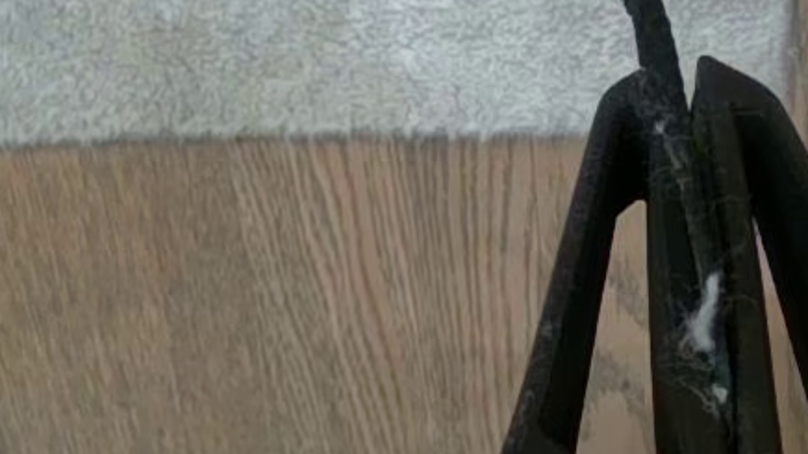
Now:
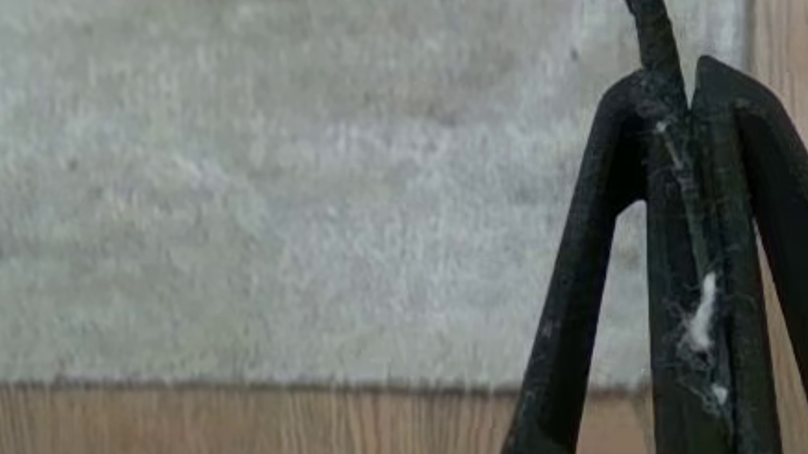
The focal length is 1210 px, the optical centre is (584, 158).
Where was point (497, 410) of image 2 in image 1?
[492, 158]
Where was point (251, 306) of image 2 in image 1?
[167, 50]
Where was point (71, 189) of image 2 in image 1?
out of view
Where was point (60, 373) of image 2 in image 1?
out of view
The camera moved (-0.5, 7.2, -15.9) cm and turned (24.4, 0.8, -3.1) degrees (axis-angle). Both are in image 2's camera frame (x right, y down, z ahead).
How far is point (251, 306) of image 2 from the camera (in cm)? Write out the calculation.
Match in image 1: (167, 50)
Lens distortion: small
Without the rotation = (167, 50) rotated by (-24.4, -0.8, 3.1) degrees = (118, 557)
Shift in y = 557 - 306 = 251 px
Pixels from centre = 557 - 158 = 399 px
Depth = (focal length * move down - pixels from centre * move ahead) / shift = (1210 * 7.2 - 399 * (-15.9)) / 251 = (8712 - (-6344.1)) / 251 = 15056.1 / 251 = 60.0 cm
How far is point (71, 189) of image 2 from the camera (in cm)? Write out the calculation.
Match in image 1: out of view, so can't triangulate
Depth by eye ~ 60.9 cm
